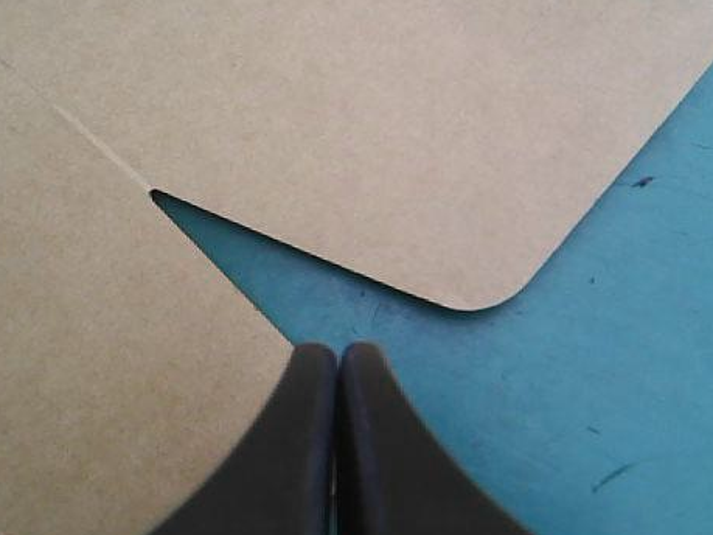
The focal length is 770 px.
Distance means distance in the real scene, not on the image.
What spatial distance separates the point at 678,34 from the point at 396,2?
8.2cm

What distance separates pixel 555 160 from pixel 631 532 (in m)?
0.10

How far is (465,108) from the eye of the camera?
22.2 centimetres

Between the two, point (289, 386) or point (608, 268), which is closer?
point (289, 386)

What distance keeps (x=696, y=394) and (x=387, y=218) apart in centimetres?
9.1

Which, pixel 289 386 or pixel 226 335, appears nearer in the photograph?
pixel 289 386

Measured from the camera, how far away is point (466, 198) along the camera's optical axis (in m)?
0.22

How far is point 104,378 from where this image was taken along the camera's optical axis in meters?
0.21

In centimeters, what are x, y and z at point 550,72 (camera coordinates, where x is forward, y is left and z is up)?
(22.3, -5.7, 5.7)

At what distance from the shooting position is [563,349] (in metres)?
0.21

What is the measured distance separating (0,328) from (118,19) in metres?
0.10

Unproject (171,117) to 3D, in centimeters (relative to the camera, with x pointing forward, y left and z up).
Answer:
(22.5, 5.5, 4.5)

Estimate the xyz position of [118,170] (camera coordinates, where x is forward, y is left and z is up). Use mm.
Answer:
(222, 70, 28)

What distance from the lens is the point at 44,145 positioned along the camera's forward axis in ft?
0.74

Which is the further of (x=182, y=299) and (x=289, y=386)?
(x=182, y=299)

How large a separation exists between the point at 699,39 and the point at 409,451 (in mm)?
185

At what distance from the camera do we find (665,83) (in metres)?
0.22

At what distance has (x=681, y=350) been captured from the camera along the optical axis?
20.7 cm

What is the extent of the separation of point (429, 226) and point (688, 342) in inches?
2.88

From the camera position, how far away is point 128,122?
225 millimetres

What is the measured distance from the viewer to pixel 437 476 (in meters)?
0.09
